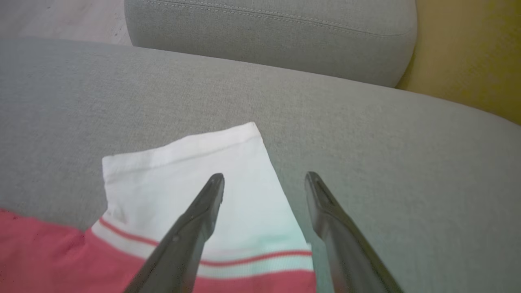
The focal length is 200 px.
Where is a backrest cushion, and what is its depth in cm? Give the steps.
Location: (268, 36)
Opposite edges: (132, 43), (415, 43)
Apparent span = 415 − 132 = 283 px
Physical span ≈ 54.1 cm
Depth = focal length × physical span ÷ apparent span = 200 × 54.1 ÷ 283 = 38.2 cm
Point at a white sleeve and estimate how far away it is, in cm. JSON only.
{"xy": [178, 171], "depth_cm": 17.3}
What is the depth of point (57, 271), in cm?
12.9
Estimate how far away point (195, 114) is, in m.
0.198
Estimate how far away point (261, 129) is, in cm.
19.4
